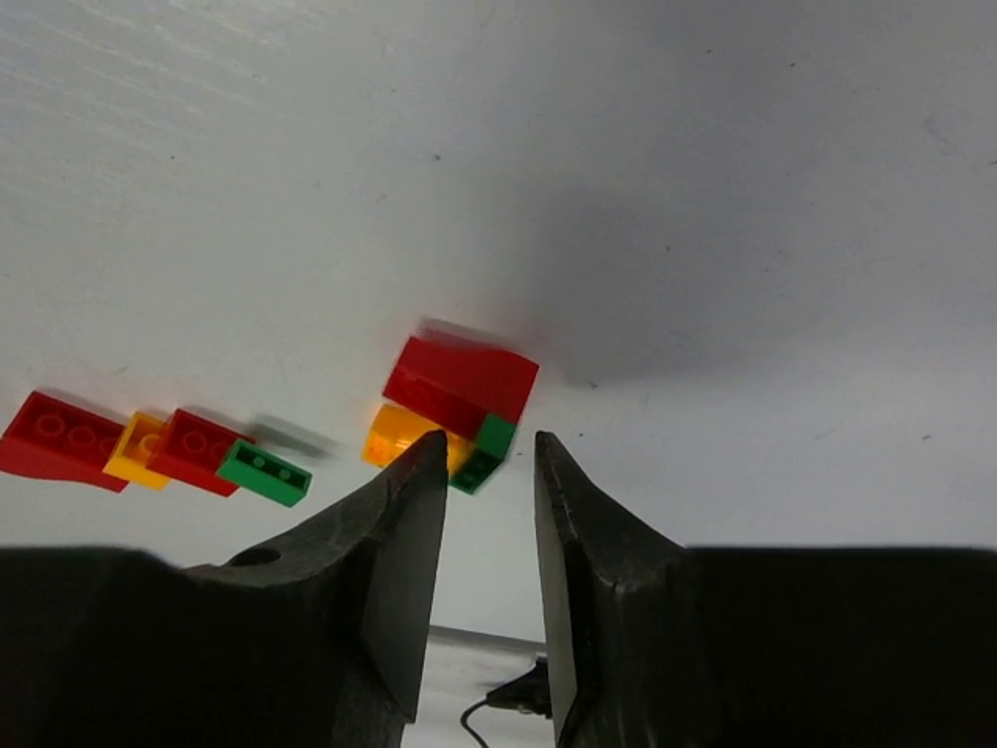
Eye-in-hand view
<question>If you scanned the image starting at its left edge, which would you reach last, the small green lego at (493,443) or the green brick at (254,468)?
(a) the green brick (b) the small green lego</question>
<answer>b</answer>
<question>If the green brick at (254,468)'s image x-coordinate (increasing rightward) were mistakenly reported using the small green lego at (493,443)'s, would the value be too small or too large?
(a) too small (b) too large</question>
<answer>b</answer>
